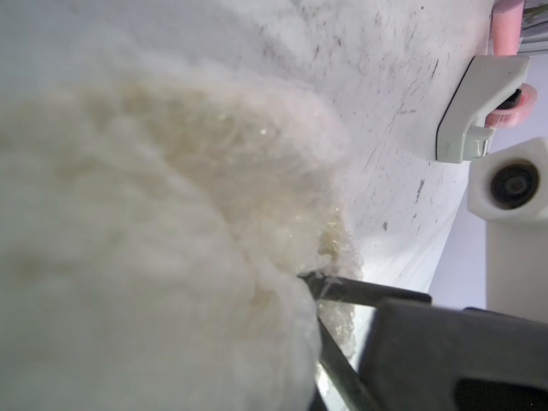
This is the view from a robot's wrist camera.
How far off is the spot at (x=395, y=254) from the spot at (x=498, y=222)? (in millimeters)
It comes to 144 millimetres.
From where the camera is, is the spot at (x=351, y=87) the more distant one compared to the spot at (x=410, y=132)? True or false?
false
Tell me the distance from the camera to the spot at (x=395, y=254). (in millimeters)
Its depth is about 243 millimetres.
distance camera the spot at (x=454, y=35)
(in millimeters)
The depth is 191 millimetres.
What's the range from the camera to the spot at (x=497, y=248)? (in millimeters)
I'd estimate 106 millimetres.
